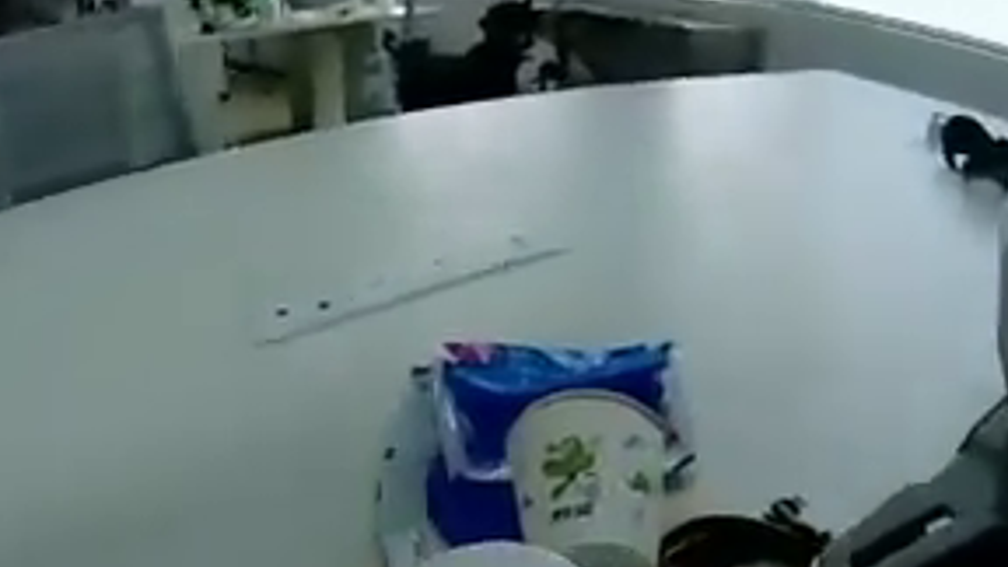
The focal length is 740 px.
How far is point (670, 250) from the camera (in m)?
0.67
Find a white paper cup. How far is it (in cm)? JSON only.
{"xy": [582, 446], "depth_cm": 30.7}
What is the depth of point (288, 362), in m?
0.51
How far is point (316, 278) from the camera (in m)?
0.63
